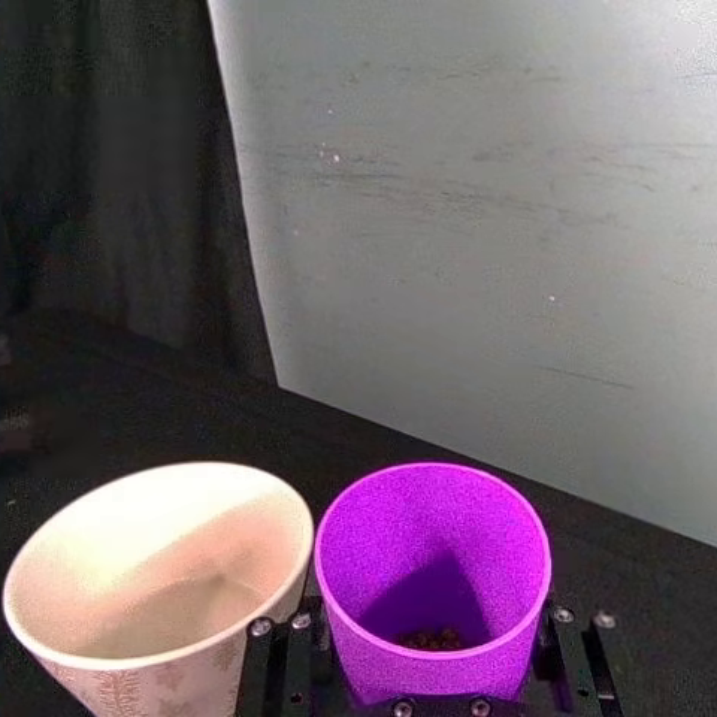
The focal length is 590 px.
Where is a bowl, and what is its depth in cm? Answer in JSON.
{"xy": [156, 584], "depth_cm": 32.7}
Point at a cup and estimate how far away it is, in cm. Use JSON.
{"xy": [432, 574], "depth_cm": 16.3}
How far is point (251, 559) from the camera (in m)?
0.33
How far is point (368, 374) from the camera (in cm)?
92.3
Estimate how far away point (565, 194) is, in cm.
65.2
